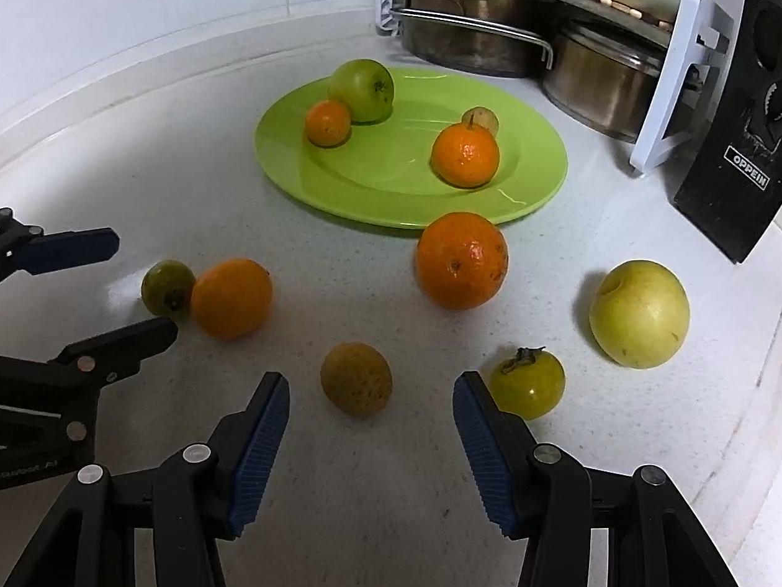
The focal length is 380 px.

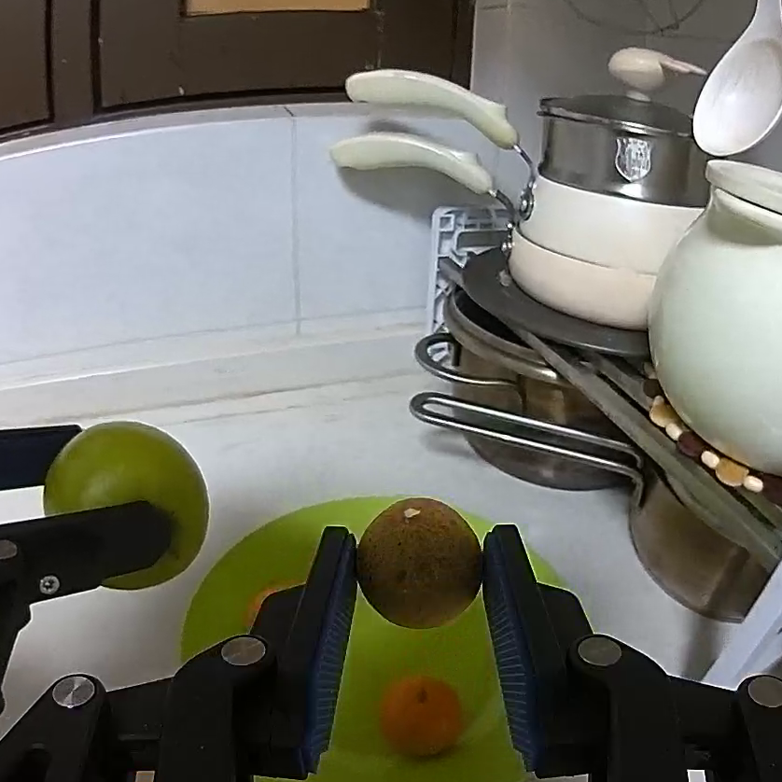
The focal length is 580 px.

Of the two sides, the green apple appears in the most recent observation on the left.
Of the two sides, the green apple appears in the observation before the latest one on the right.
